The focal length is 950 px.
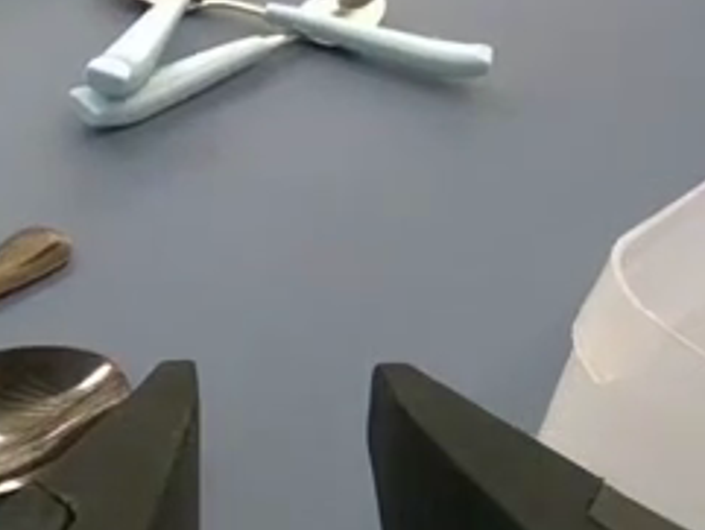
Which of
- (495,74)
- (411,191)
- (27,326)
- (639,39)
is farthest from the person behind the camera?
(639,39)

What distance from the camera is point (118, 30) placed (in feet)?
1.11

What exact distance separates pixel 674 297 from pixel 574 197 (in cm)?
5.4

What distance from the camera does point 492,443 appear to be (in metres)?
0.09

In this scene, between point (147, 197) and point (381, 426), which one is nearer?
point (381, 426)

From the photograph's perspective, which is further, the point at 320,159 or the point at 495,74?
the point at 495,74

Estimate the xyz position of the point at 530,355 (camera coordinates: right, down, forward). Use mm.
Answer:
(47, 24, 269)

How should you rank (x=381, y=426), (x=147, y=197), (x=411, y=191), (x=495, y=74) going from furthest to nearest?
(x=495, y=74) → (x=411, y=191) → (x=147, y=197) → (x=381, y=426)

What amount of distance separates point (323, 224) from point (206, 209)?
0.116 feet

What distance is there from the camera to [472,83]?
1.233 ft

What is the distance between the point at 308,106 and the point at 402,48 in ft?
0.17

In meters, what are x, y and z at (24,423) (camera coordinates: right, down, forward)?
(-0.071, 0.034, 0.197)

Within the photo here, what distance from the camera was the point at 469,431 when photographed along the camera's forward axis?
8.8 centimetres

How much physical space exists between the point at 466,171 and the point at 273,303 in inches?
4.01

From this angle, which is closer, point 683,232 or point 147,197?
point 683,232

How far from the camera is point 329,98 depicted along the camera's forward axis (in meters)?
0.34

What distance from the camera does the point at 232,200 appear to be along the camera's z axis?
28.4 cm

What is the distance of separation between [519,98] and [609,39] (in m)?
0.09

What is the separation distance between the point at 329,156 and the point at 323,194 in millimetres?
21

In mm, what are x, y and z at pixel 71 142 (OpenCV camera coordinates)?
(-87, -38, 284)

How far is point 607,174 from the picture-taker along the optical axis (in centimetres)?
34.9

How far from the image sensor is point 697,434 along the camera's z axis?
190 mm

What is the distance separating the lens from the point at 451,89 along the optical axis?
368mm
